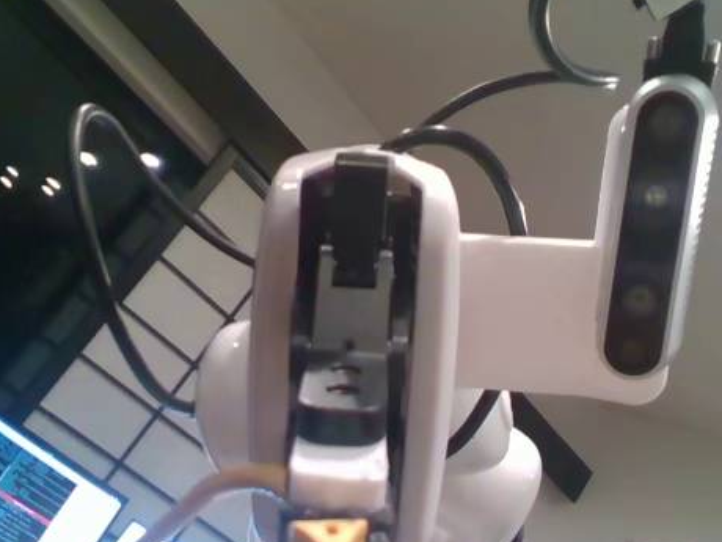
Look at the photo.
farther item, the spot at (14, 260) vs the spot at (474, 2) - The spot at (14, 260)
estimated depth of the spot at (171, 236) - 314 cm
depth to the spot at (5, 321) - 294 cm
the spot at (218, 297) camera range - 320 cm
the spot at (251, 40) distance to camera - 288 cm
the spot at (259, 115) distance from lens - 293 cm
